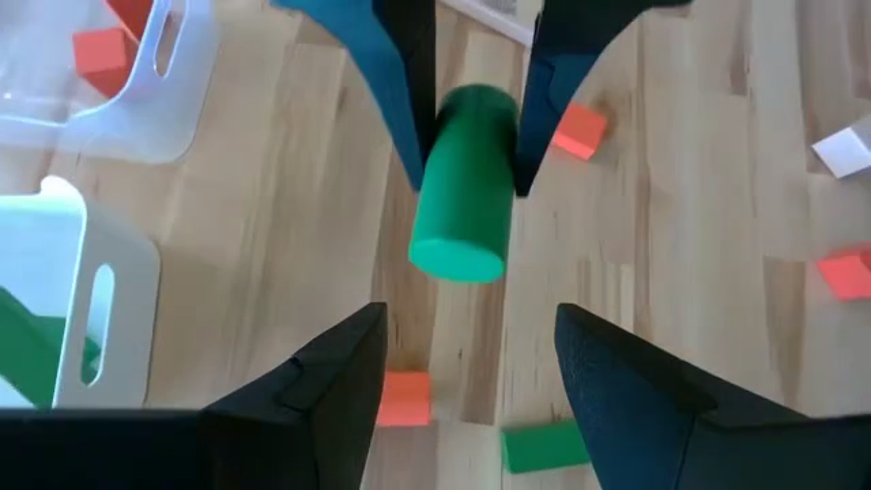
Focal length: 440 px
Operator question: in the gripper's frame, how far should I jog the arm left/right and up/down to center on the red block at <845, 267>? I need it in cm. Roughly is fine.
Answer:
26 to the right, 6 down
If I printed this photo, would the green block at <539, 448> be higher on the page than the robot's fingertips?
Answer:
no
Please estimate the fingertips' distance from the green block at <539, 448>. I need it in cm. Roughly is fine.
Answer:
19
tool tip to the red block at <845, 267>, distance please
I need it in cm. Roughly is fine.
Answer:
32
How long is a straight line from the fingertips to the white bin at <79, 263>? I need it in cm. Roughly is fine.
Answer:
20
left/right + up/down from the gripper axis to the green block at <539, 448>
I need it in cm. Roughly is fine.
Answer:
5 to the right, 14 down
